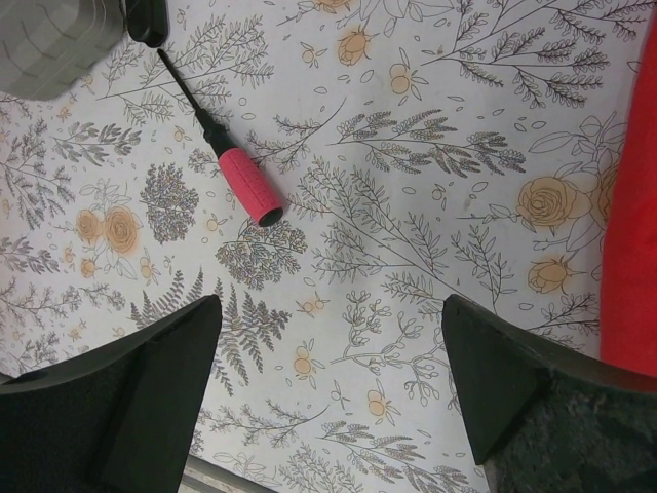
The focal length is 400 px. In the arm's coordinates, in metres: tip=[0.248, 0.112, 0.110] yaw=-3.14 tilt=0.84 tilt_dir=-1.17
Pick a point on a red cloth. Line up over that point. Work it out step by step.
Red cloth: pixel (628, 298)
Spot straight below the gripper: (402, 262)
Error right in the image ≈ 0.112 m
Error up in the image ≈ -0.008 m
Image right, in the arm's axes = (cos(yaw), sin(yaw)) = (cos(-3.14), sin(-3.14)) = (-1.000, -0.002)
Image up, in the arm's axes = (-sin(yaw), cos(yaw)) = (0.002, -1.000)
Move = error right × image right + error up × image up = 0.112 × (-1.000, -0.002) + (-0.008) × (0.002, -1.000) = (-0.112, 0.008) m
Goal = tip + move = (0.248, 0.112) + (-0.112, 0.008) = (0.136, 0.120) m
Length of the move = √((-0.112)² + 0.008²) = 0.112 m
Lined up before the move (within 0.02 m)? 0.112 ≥ 0.02, so no
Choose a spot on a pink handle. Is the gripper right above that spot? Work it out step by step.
Pink handle: pixel (249, 185)
Spot straight below the gripper: (402, 262)
Error right in the image ≈ -0.094 m
Error up in the image ≈ 0.048 m
Image right, in the arm's axes = (cos(yaw), sin(yaw)) = (cos(-3.14), sin(-3.14)) = (-1.000, -0.002)
Image up, in the arm's axes = (-sin(yaw), cos(yaw)) = (0.002, -1.000)
Move = error right × image right + error up × image up = -0.094 × (-1.000, -0.002) + 0.048 × (0.002, -1.000) = (0.094, -0.048) m
Goal = tip + move = (0.248, 0.112) + (0.094, -0.048) = (0.342, 0.064) m
Length of the move = √(0.094² + (-0.048)²) = 0.106 m
Lined up (within 0.02 m)? 0.106 ≥ 0.02, so no
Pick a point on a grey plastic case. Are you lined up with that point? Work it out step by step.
Grey plastic case: pixel (53, 40)
Spot straight below the gripper: (402, 262)
Error right in the image ≈ -0.247 m
Error up in the image ≈ 0.154 m
Image right, in the arm's axes = (cos(yaw), sin(yaw)) = (cos(-3.14), sin(-3.14)) = (-1.000, -0.002)
Image up, in the arm's axes = (-sin(yaw), cos(yaw)) = (0.002, -1.000)
Move = error right × image right + error up × image up = -0.247 × (-1.000, -0.002) + 0.154 × (0.002, -1.000) = (0.247, -0.154) m
Goal = tip + move = (0.248, 0.112) + (0.247, -0.154) = (0.495, -0.042) m
Length of the move = √(0.247² + (-0.154)²) = 0.291 m
Lined up (within 0.02 m)? 0.291 ≥ 0.02, so no
